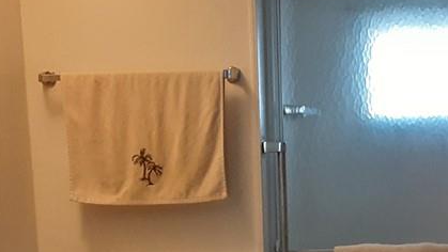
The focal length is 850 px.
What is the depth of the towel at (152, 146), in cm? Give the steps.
Edge pixels: (65, 138), (225, 138)
Actual span ≈ 38.5 cm
Span in the image = 225 - 65 = 160 px
Distance = focal length * actual span / span in the image = 850 * 38.5 / 160 = 204.5 cm
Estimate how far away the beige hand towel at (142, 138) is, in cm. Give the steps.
Edge pixels: (65, 138), (225, 138)
Actual span ≈ 38.5 cm
Span in the image = 225 - 65 = 160 px
Distance = focal length * actual span / span in the image = 850 * 38.5 / 160 = 204.5 cm
